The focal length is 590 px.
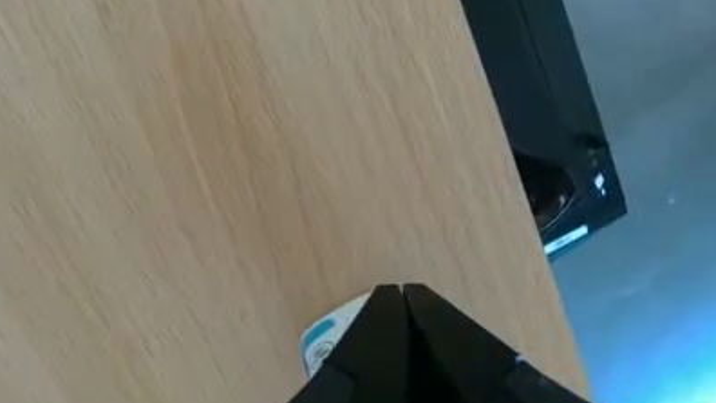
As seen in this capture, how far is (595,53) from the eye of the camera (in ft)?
3.881

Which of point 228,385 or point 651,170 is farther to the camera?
point 651,170

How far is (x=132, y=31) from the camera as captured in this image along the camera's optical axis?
13.2 cm

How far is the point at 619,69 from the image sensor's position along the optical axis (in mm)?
1203

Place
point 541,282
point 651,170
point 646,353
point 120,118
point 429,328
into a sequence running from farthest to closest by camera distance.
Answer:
point 646,353 > point 651,170 > point 541,282 > point 120,118 > point 429,328

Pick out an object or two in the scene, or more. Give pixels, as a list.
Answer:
- white bottle [333,340]

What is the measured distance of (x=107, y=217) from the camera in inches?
5.47

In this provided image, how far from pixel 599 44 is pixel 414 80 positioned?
3.834 feet

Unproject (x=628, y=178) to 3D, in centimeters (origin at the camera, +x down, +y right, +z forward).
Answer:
(-5.0, 57.4, 125.6)

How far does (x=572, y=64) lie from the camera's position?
65.5cm

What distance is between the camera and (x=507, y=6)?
0.607 metres

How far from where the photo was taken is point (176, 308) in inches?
5.80

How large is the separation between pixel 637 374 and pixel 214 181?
1464 millimetres

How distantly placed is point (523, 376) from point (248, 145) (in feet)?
0.307

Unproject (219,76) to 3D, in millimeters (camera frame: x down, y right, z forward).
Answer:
(-30, -33, 138)

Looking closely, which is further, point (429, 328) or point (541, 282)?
point (541, 282)

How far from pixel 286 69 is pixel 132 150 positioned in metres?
0.041

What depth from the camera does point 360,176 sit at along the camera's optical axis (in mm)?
151
